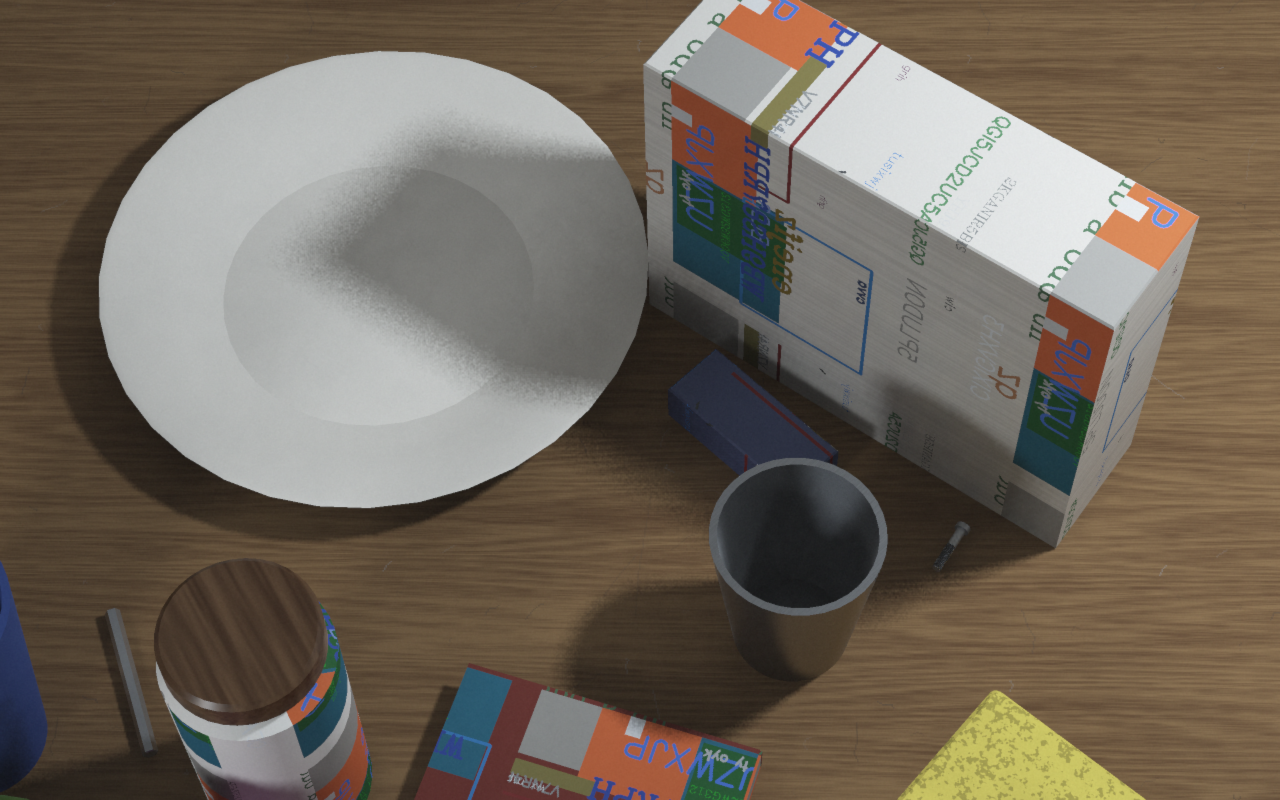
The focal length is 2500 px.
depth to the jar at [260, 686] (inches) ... 33.1
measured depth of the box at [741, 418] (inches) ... 40.3
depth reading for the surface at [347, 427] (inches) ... 41.1
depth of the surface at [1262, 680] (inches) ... 38.7
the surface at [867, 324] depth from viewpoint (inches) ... 38.4
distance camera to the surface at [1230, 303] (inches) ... 42.3
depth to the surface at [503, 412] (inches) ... 40.9
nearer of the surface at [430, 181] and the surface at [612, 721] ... surface at [612, 721]
